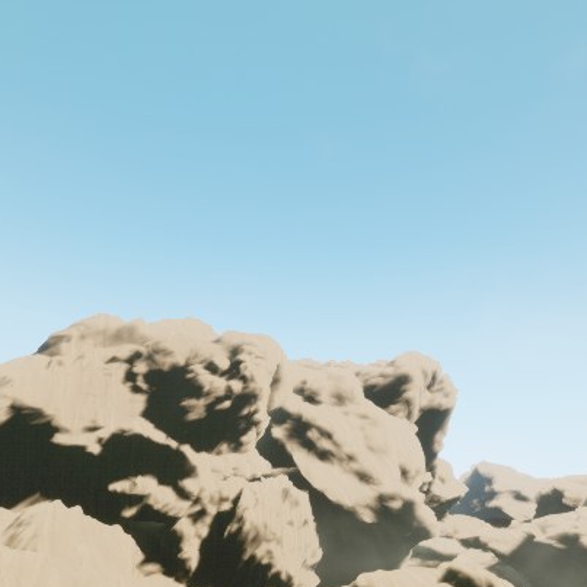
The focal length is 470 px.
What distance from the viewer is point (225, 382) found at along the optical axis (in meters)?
61.8

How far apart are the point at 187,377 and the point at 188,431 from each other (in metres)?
8.17

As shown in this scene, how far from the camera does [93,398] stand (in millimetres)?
58244

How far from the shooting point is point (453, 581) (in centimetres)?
3252

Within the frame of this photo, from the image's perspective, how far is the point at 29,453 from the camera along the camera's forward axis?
168 feet

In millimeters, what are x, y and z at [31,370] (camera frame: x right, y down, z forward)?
(-32564, 10209, 57942)

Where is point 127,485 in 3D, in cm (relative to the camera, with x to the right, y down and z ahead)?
(-1913, 2261, 5177)

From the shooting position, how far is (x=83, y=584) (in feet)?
105

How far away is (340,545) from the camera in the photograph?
63.1m

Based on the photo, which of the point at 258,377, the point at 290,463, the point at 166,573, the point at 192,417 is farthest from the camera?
the point at 290,463

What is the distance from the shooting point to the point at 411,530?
213 feet

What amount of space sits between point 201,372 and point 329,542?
101 feet

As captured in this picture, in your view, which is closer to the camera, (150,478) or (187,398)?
(150,478)

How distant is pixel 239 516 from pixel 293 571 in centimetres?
1071

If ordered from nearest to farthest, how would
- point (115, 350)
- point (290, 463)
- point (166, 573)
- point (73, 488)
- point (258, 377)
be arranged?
point (166, 573), point (73, 488), point (258, 377), point (115, 350), point (290, 463)

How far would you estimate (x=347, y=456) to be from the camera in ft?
246

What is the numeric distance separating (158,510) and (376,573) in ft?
94.5

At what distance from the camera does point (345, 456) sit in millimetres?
74747

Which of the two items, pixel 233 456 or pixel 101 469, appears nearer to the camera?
pixel 101 469

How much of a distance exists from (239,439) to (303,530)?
1565 centimetres

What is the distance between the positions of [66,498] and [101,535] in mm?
8657

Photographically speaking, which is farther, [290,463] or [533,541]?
[290,463]

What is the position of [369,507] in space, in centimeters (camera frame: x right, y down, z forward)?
(1143, 3279, 6643)
